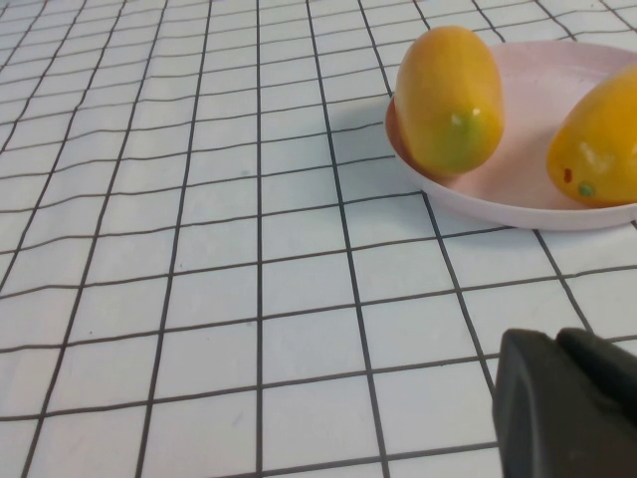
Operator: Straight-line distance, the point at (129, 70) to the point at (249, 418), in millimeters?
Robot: ~407 millimeters
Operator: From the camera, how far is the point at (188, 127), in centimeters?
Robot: ~45.9 centimeters
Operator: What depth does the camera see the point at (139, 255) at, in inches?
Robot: ~13.9 inches
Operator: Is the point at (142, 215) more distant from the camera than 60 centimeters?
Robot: nope
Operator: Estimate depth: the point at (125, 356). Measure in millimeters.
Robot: ~296 millimeters
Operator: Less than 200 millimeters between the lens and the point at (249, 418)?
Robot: nope
